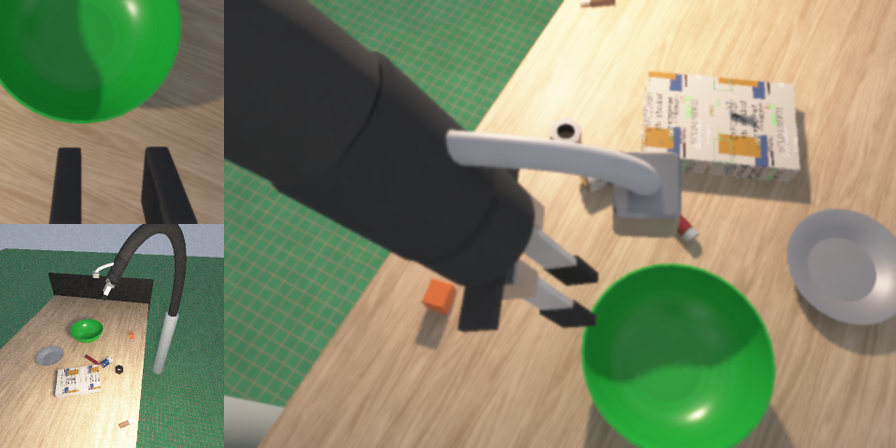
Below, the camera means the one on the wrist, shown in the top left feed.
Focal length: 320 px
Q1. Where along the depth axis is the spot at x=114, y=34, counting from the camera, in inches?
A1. 14.6

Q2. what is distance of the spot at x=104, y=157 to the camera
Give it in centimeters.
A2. 37.7

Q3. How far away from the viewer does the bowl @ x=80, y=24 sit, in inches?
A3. 14.4

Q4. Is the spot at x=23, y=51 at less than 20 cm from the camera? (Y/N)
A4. N

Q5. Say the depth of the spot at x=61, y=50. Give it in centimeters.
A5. 36.4

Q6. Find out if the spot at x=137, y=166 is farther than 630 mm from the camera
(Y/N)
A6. N

